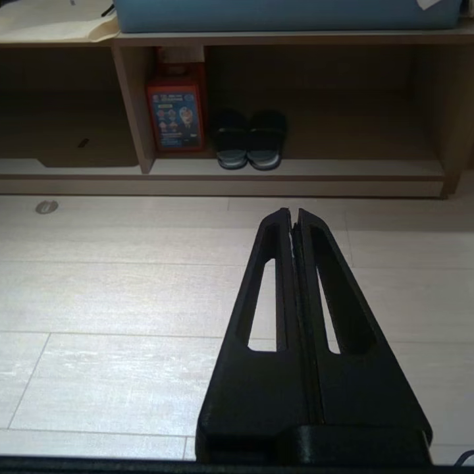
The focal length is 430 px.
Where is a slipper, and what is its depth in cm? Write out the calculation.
Pixel: (269, 126)
Edge pixels: (248, 137), (283, 142)
Apparent size = √((283 − 248)² + (142 − 137)²) = 35 px
Physical size ≈ 9.9 cm
Distance = focal length × physical size / apparent size = 430 × 9.9 / 35 = 121.6 cm
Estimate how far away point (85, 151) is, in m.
1.227
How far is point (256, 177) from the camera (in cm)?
113.4
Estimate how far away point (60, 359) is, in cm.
83.6
